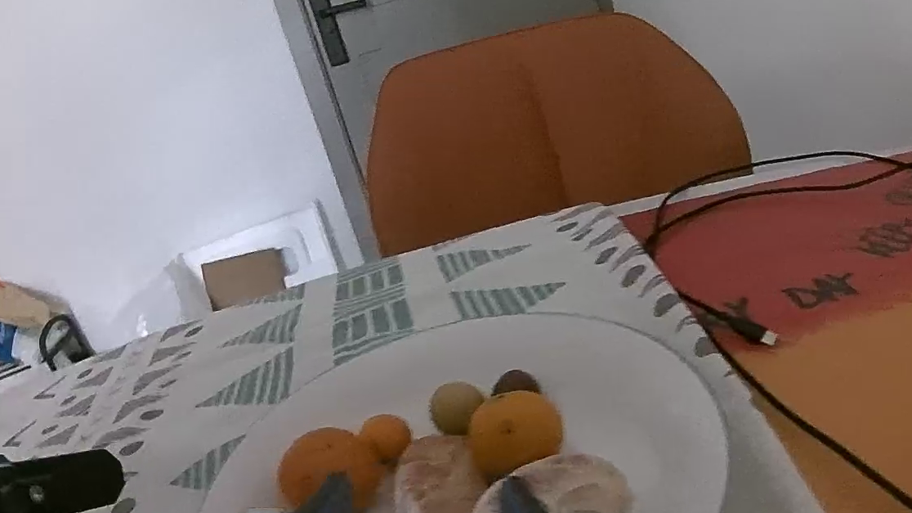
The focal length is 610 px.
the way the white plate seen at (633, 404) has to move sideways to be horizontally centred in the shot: left.
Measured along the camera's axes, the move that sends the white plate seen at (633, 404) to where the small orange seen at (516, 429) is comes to 4.9 cm to the left, 0.9 cm down and 0.3 cm back.
